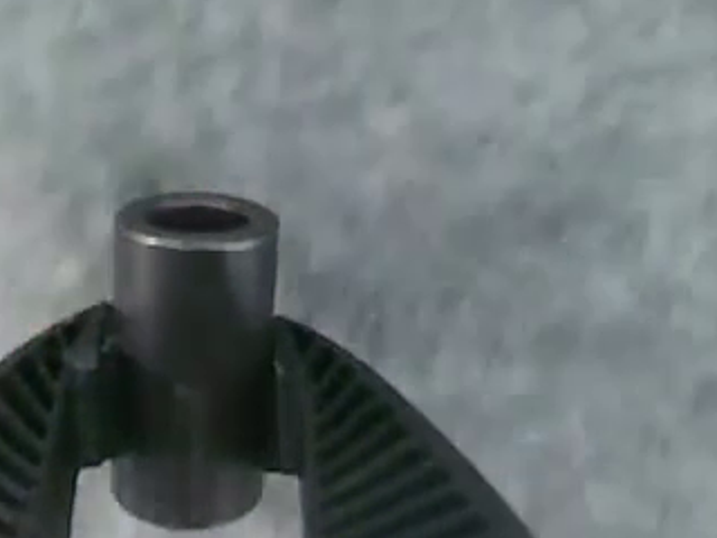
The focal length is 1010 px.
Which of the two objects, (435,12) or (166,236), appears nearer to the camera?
(166,236)

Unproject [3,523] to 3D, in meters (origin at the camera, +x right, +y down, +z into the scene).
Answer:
(-0.032, 0.023, 0.091)

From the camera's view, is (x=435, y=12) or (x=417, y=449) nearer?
(x=417, y=449)

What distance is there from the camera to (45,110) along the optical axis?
0.135 metres

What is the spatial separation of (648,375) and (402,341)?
0.108 feet

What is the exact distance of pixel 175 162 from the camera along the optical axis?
136 mm

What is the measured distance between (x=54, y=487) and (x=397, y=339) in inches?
2.14

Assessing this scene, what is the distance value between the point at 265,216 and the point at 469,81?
0.116ft

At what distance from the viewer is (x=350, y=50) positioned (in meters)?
0.135

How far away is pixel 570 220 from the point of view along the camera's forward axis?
13.9 centimetres

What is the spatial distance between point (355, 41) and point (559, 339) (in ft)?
0.160

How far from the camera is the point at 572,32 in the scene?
135mm

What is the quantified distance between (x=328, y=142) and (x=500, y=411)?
0.142 ft

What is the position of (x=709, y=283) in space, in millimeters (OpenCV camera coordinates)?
(46, 2, 141)

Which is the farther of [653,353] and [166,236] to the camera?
[653,353]

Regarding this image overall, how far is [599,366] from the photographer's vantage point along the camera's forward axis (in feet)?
0.465

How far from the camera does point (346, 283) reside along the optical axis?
13.9cm

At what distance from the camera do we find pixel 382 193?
0.452 feet

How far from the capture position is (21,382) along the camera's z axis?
4.32 inches

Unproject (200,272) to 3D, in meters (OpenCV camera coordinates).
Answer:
(-0.018, 0.000, 0.112)
